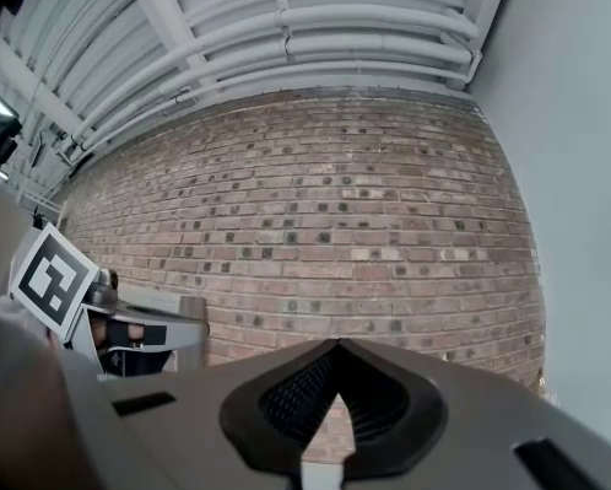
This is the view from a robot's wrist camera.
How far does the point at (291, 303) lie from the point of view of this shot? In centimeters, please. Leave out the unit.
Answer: 59.1
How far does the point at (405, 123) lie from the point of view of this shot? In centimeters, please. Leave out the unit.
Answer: 72.4
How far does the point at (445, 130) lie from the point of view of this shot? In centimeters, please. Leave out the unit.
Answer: 67.1
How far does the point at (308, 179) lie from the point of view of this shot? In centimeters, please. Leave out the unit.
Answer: 71.7
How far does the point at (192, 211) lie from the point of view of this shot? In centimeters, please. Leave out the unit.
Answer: 79.9
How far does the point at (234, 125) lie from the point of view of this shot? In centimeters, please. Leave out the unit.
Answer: 93.7
